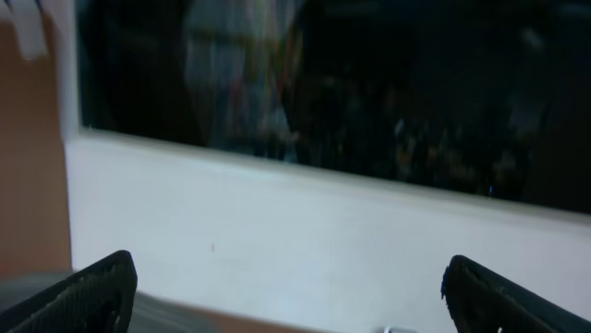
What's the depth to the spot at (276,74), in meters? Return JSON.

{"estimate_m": 0.581}

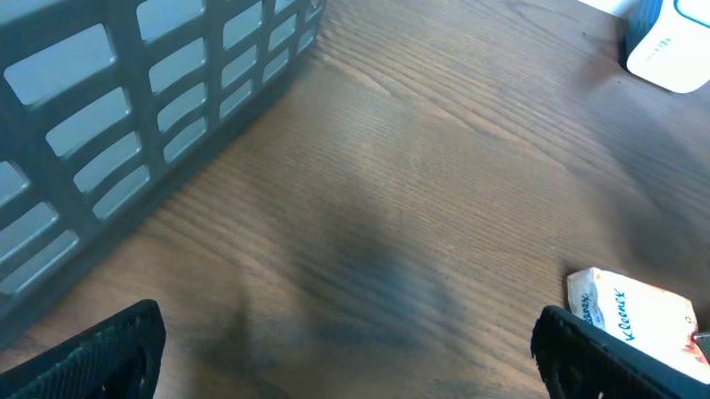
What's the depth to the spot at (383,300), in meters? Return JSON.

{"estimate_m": 0.201}

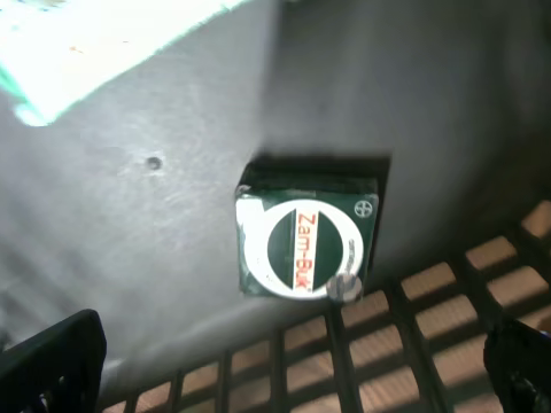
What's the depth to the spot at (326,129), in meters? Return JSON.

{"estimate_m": 0.172}

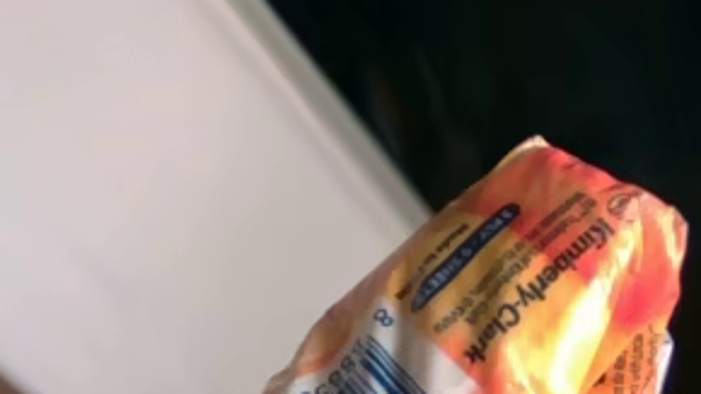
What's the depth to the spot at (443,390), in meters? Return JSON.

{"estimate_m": 0.073}

